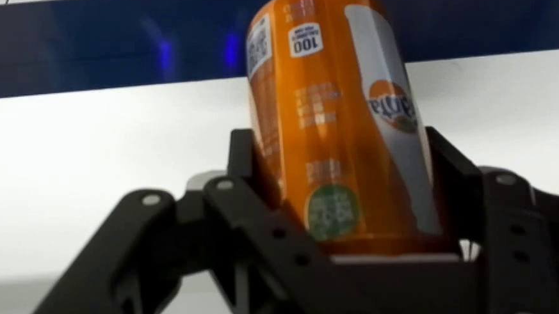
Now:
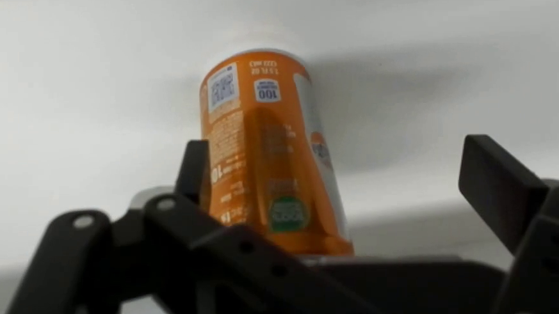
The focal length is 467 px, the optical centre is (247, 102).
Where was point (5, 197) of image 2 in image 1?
[19, 228]
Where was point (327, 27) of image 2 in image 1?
hidden
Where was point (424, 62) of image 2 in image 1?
hidden
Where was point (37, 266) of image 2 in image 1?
on the gripper
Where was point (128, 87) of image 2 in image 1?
[134, 157]
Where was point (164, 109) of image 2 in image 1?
[164, 174]
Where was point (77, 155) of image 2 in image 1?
[85, 202]
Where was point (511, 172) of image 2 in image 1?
on the gripper
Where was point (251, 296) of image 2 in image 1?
on the gripper
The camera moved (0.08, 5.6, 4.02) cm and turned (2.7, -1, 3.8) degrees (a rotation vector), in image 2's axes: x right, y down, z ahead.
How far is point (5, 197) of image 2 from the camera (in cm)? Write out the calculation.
Same point in image 1: (19, 228)
Lens distortion: small
Corrected for the turn = (19, 228) rotated by (-2.7, 1, -3.8) degrees = (35, 266)
Disparity in y = 266 - 197 = 69 px
Pixels from centre = 266 - 102 = 164 px
Depth = (focal length × move down - pixels from centre × move ahead) / disparity = (467 × 5.6 - 164 × 4.02) / 69 = (2615.2 - 659.28) / 69 = 1955.92 / 69 = 28.3 cm
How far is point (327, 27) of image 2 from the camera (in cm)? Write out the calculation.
Same point in image 1: hidden, so can't triangulate
Depth ≈ 21.2 cm
